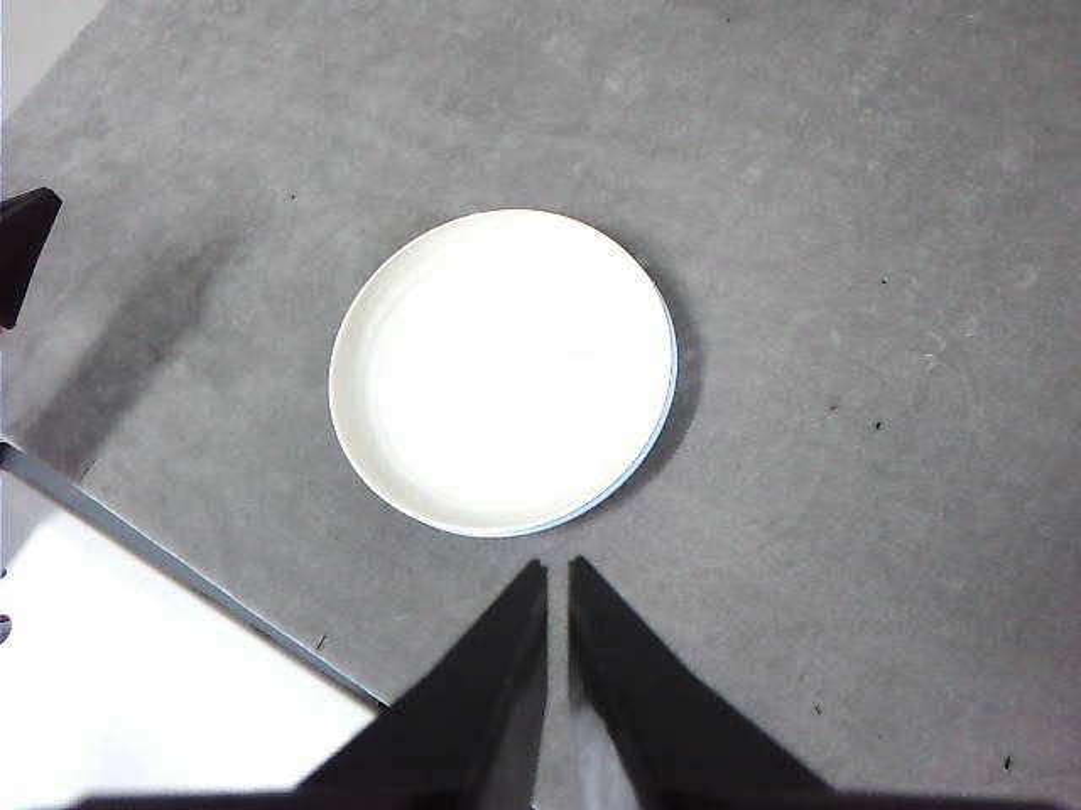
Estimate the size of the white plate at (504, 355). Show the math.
Physical size ≈ 20.3 cm
Opposite edges: (380, 496), (624, 251)
Size in the image = √((624 - 380)² + (496 - 251)²) = 346 px
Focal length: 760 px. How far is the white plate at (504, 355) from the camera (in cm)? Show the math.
Distance = focal length × physical size / size in the image = 760 × 20.3 / 346 = 44.6 cm
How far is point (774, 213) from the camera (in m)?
0.475
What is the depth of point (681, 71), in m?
0.535
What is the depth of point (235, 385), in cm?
52.1
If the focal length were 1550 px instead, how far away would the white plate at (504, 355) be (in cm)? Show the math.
Distance = focal length × physical size / size in the image = 1550 × 20.3 / 346 = 90.9 cm
